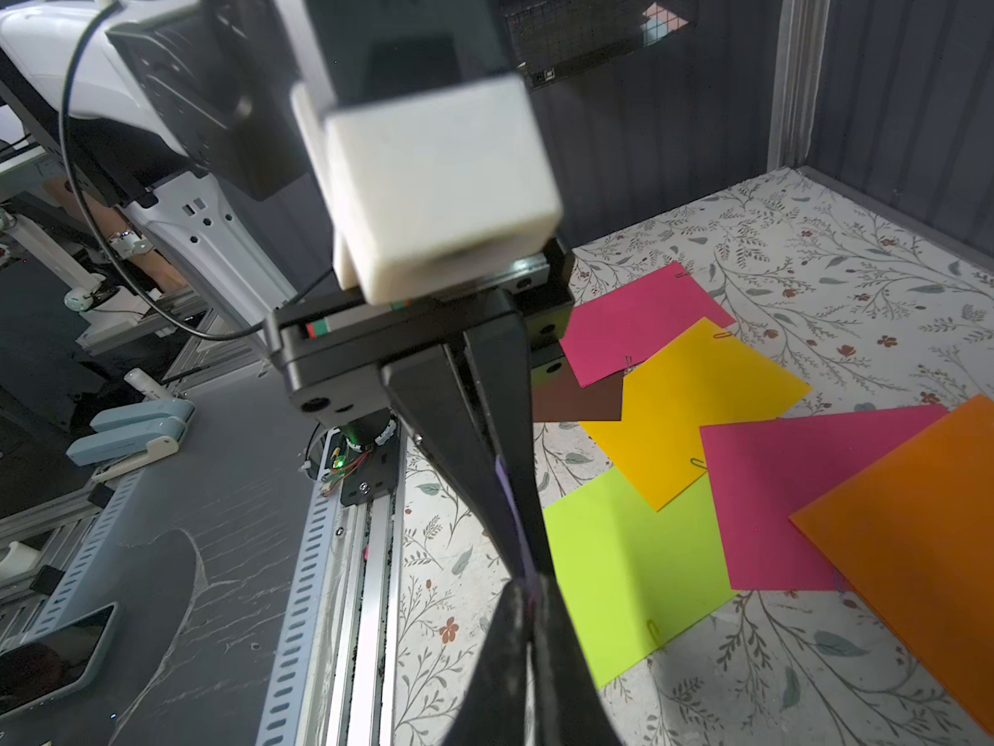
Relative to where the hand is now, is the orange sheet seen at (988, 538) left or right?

right

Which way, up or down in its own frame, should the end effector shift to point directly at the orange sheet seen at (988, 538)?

down

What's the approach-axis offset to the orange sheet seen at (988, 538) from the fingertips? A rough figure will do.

164 mm

